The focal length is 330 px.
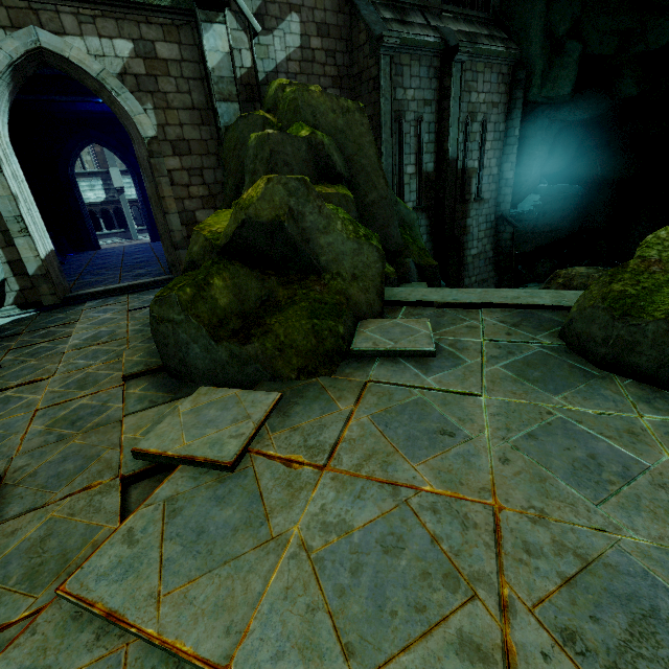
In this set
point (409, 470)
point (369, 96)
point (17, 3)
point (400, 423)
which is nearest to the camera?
point (409, 470)

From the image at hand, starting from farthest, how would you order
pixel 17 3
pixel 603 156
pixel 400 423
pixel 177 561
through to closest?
pixel 603 156 > pixel 17 3 > pixel 400 423 > pixel 177 561

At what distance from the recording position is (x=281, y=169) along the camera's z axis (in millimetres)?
6410

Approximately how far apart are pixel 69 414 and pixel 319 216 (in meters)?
4.07

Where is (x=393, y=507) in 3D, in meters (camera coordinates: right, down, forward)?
(0.40, 1.17, 2.26)

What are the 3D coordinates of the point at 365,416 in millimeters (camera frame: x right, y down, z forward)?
(295, 786, 3205)

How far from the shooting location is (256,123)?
7.86 m

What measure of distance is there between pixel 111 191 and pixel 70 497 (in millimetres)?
32358

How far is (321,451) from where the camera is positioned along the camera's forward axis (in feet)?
9.18

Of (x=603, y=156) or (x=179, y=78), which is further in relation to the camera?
(x=603, y=156)

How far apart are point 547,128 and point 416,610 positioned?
62.4ft

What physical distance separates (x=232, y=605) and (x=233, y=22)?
12.1m

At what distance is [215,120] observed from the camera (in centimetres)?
858

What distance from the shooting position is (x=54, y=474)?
2.97 m

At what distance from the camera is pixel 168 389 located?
13.6 ft

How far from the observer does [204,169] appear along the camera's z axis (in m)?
8.93

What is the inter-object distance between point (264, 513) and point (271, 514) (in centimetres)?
5

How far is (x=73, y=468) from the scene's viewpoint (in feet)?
9.86

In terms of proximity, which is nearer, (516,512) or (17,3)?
(516,512)

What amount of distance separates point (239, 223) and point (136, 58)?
6.32 meters

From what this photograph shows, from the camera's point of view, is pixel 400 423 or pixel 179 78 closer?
pixel 400 423

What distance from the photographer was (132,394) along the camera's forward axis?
411 centimetres

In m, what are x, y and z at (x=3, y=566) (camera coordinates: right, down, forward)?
(-2.22, 1.55, 2.25)
